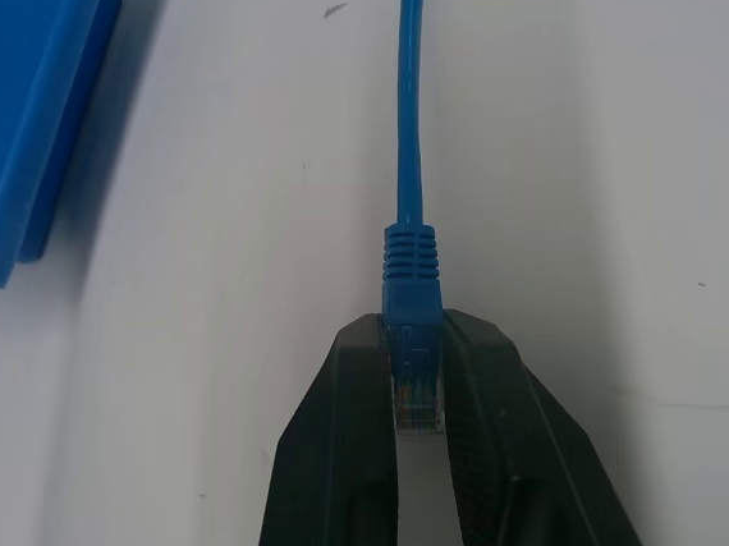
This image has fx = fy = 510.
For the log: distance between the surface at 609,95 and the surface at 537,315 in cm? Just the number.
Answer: 4.9
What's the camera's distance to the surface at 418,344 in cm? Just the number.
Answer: 9.0
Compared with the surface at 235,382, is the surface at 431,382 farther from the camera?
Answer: No
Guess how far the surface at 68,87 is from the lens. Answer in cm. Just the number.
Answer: 13.2
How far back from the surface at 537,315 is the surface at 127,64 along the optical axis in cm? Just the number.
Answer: 6.3
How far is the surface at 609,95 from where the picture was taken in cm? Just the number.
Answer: 10.4
